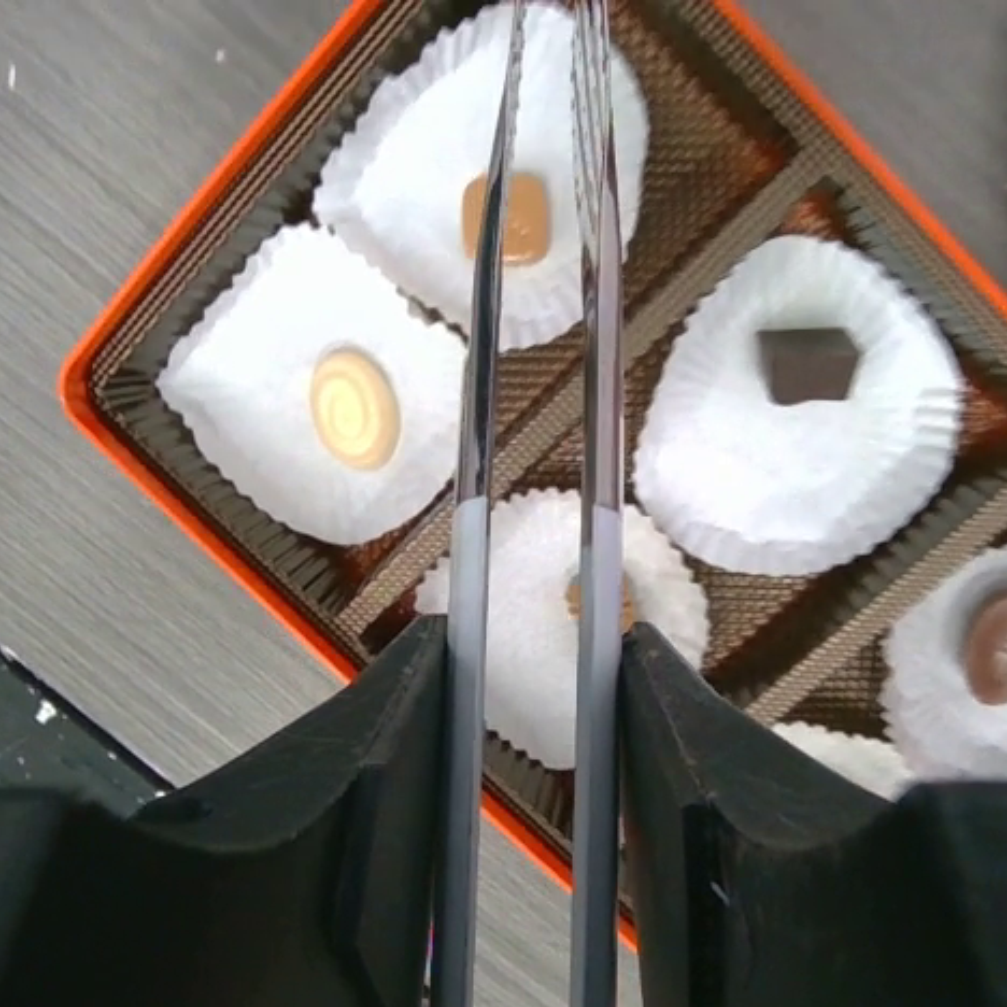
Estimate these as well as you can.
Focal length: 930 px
Operator: Edge to edge, how wide is the chocolate at pixel x=810, y=356, in centimeters?
Robot: Side to side, the width of the chocolate at pixel x=810, y=356 is about 2.6 cm.
Operator: What's the distance to the chocolate at pixel x=810, y=356 from the camera position, in centimeters?
Robot: The depth of the chocolate at pixel x=810, y=356 is 26.1 cm.
